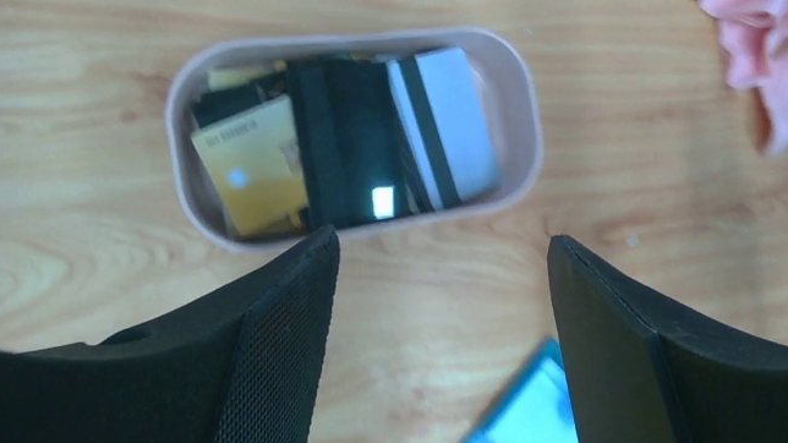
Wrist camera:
Relative to my fingertips, how far to the side is the gold card at (x=251, y=167), in inches? Number only. Use signs: + is right.
Answer:
-3.9
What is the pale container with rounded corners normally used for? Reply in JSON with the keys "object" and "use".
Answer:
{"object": "tray", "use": "holding small items together"}
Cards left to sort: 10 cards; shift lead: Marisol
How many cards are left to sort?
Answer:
There are 10 cards left to sort.
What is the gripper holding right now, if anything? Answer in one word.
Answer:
Nothing
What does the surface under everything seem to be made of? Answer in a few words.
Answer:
Light brown wood
With 5.8 in more along my pointing direction, would I still be short of the black card at (x=346, y=142)? True or false?
Answer:
false
